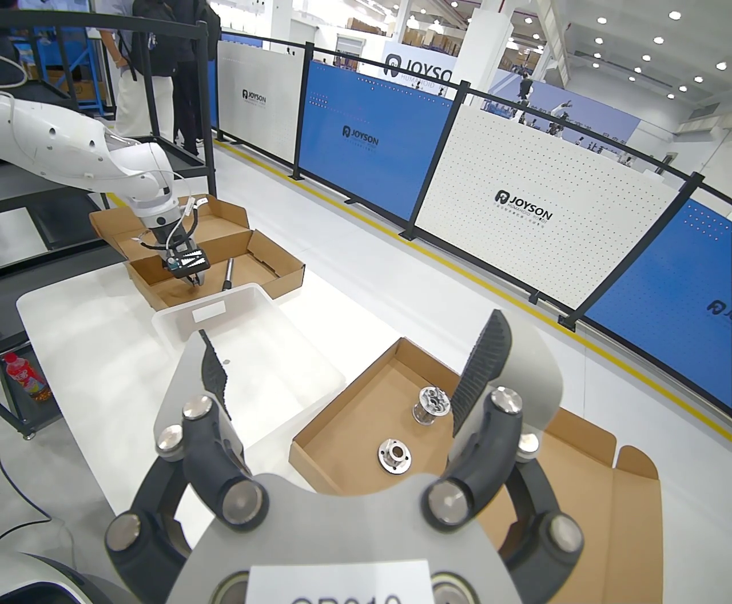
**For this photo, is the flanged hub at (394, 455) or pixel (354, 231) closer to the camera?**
The flanged hub at (394, 455).

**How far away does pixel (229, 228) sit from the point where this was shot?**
Approx. 0.78 m.

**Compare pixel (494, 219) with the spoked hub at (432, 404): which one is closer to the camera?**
The spoked hub at (432, 404).

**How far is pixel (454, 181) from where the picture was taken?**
Approx. 1.87 m.

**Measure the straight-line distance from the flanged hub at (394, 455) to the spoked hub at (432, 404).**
Approx. 0.11 m.

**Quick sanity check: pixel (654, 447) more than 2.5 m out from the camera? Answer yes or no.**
No.

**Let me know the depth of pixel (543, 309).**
Approx. 1.93 m.

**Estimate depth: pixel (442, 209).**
Approx. 2.00 m.

